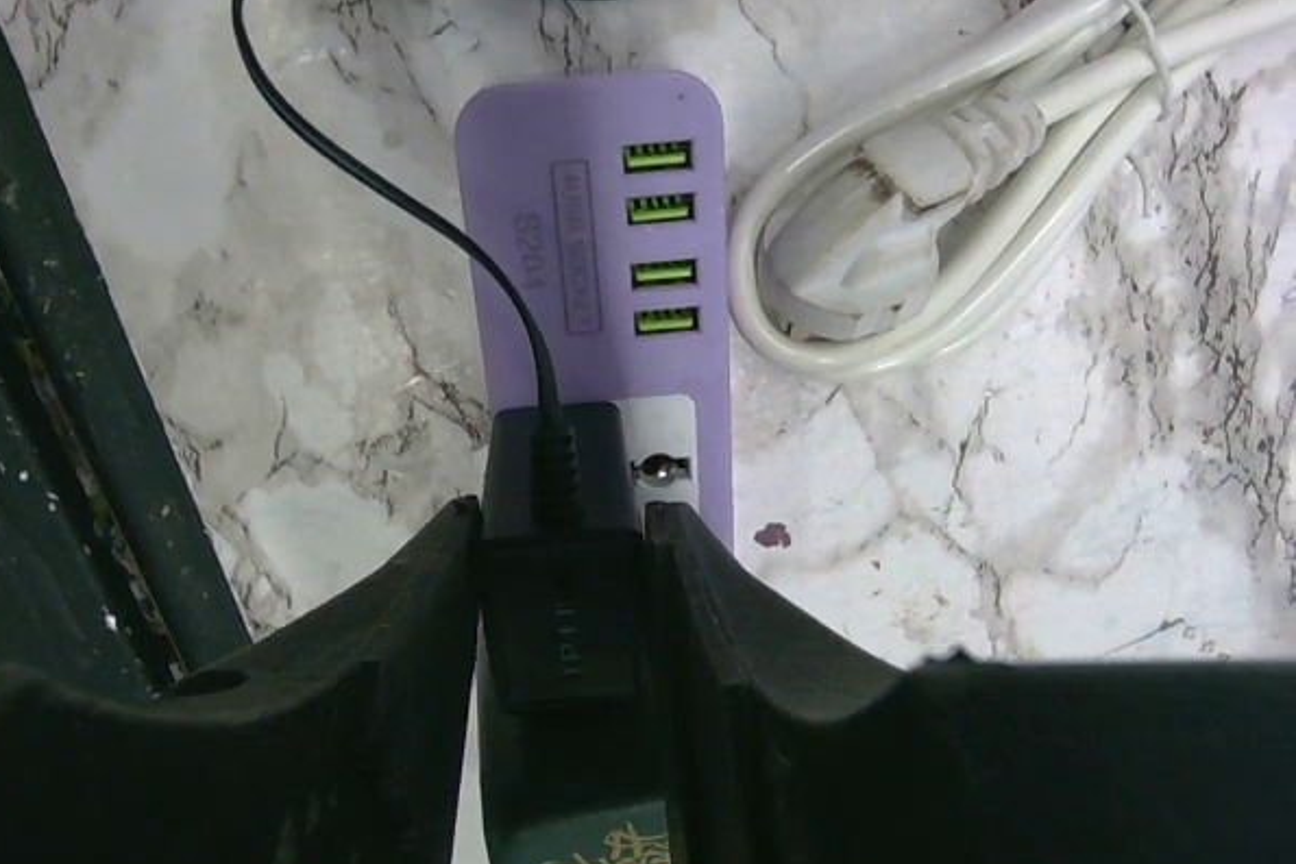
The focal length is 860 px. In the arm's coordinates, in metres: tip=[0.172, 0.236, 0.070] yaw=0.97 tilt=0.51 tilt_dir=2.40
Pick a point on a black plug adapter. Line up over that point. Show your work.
Black plug adapter: pixel (558, 590)
Going straight down, the gripper lands at: (572, 518)
Offset right in the image ≈ -0.003 m
Offset up in the image ≈ -0.003 m
Image right, in the arm's axes = (cos(yaw), sin(yaw)) = (cos(0.97), sin(0.97)) = (0.565, 0.825)
Image up, in the arm's axes = (-sin(yaw), cos(yaw)) = (-0.825, 0.565)
Move = offset right × image right + offset up × image up = -0.003 × (0.565, 0.825) + (-0.003) × (-0.825, 0.565) = (0.001, -0.004) m
New position = tip + move = (0.172, 0.236) + (0.001, -0.004) = (0.173, 0.232) m
Length of the move = √(0.001² + (-0.004)²) = 0.004 m
Lined up already (within 0.02 m)? 0.004 < 0.02, so yes
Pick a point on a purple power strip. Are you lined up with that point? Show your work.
Purple power strip: pixel (552, 151)
Going straight down, the gripper lands at: (572, 518)
Offset right in the image ≈ 0.000 m
Offset up in the image ≈ 0.059 m
Image right, in the arm's axes = (cos(yaw), sin(yaw)) = (cos(0.97), sin(0.97)) = (0.565, 0.825)
Image up, in the arm's axes = (-sin(yaw), cos(yaw)) = (-0.825, 0.565)
Move = offset right × image right + offset up × image up = 0.000 × (0.565, 0.825) + 0.059 × (-0.825, 0.565) = (-0.049, 0.033) m
New position = tip + move = (0.172, 0.236) + (-0.049, 0.033) = (0.123, 0.269) m
Length of the move = √((-0.049)² + 0.033²) = 0.059 m
Lined up (within 0.02 m)? 0.059 ≥ 0.02, so no
